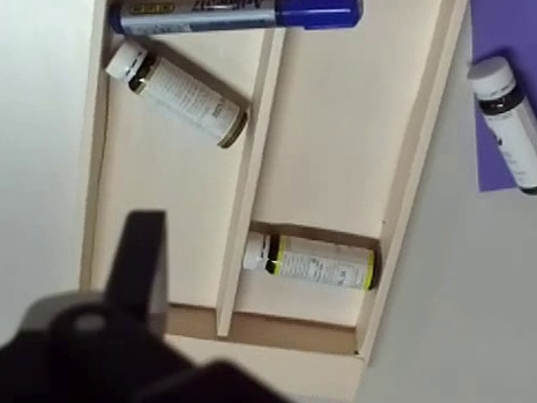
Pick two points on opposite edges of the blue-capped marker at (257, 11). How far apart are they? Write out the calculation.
Actual size ≈ 12.9 cm
Opposite edges: (109, 19), (361, 6)
Size in pixels = √((361 − 109)² + (19 − 6)²) = 252 px
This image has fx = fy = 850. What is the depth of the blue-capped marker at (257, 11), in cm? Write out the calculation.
Depth = focal length × actual size ÷ size in pixels = 850 × 12.9 ÷ 252 = 43.5 cm
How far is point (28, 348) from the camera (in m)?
0.117
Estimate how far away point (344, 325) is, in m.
0.532
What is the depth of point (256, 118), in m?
0.453
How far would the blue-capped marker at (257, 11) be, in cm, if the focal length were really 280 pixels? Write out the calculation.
Depth = focal length × actual size ÷ size in pixels = 280 × 12.9 ÷ 252 = 14.3 cm
